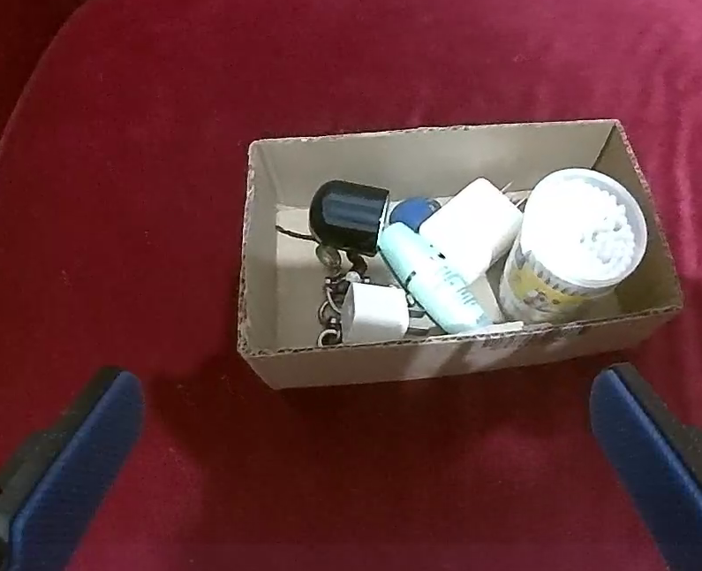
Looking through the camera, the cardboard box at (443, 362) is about 0.268 meters away.
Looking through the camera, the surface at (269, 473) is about 0.286 meters away.
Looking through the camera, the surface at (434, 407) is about 0.293 meters away.
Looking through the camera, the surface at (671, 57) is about 0.372 meters away.
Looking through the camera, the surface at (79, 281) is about 0.336 meters away.
